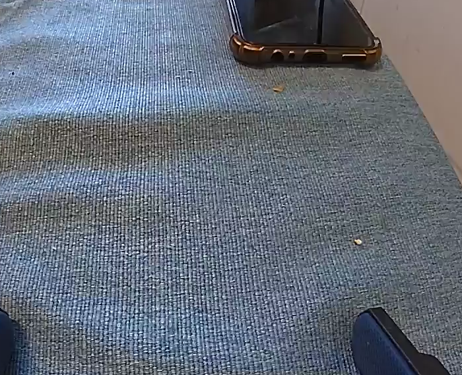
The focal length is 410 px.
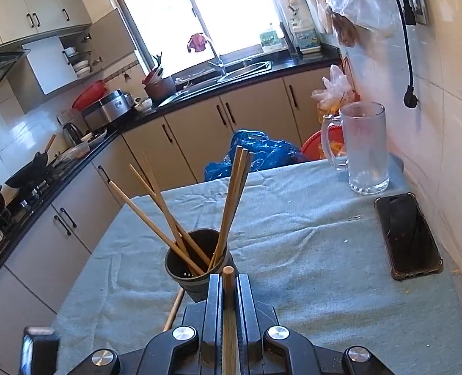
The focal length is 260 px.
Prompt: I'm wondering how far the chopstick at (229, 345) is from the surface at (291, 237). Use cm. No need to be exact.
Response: 31 centimetres

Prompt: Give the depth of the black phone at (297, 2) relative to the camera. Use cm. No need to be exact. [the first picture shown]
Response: 21 centimetres

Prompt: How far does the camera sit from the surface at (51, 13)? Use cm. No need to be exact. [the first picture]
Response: 21 centimetres

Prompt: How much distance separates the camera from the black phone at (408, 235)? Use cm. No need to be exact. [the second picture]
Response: 31 centimetres

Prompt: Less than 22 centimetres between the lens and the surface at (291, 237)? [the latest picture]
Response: no

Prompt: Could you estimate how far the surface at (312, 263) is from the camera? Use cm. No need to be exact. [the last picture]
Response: 35 centimetres

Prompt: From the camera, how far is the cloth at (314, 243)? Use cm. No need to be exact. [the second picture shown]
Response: 38 centimetres

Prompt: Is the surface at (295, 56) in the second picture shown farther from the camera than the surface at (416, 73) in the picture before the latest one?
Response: yes

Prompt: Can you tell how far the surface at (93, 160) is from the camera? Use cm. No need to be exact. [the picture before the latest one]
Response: 14 centimetres

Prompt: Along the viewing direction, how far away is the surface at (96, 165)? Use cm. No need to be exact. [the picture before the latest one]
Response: 14 centimetres

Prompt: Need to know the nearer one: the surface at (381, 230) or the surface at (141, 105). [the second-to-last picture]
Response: the surface at (381, 230)

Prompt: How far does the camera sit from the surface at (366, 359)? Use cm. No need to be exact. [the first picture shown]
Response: 10 centimetres

